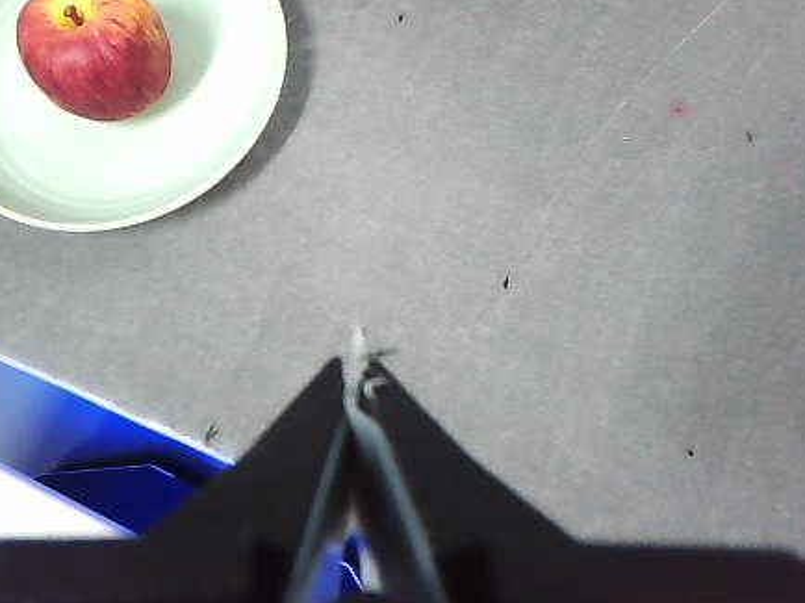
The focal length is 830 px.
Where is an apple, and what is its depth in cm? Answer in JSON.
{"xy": [95, 45], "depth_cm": 40.3}
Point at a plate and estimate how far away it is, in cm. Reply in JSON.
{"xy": [203, 130], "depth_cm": 45.5}
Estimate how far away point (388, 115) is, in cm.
45.5
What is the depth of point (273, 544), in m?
0.070
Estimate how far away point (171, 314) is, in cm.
42.7
